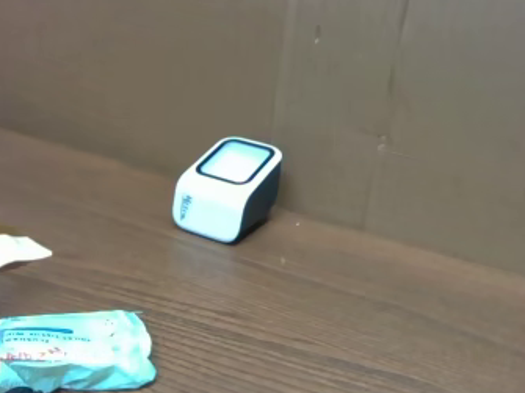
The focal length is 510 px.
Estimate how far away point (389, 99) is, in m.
0.601
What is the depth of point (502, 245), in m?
0.604
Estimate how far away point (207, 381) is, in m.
0.373
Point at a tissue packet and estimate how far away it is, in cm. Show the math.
Position in the image: (80, 351)
Endpoints: (46, 316), (55, 389)
Apparent size = sqrt((55 - 46)^2 + (389 - 316)^2) = 74 px
Actual size ≈ 5.2 cm
Depth = focal length * actual size / apparent size = 510 * 5.2 / 74 = 35.8 cm
